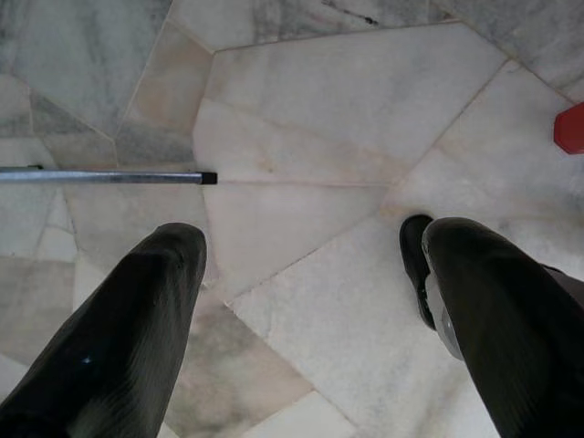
Question: Depth reading at the surface at [149, 194]? I need it in inches.
Answer: 28.6 inches

Question: The marble floor at [347, 119] from the surface at [172, 226], distance? I need it in inches.
Answer: 22.6 inches

Question: The surface at [15, 162] or the surface at [250, 195], farther from camera?
Answer: the surface at [15, 162]

Question: Tell me if the marble floor at [347, 119] is beyond 10 inches from the camera. Yes or no?
Answer: yes

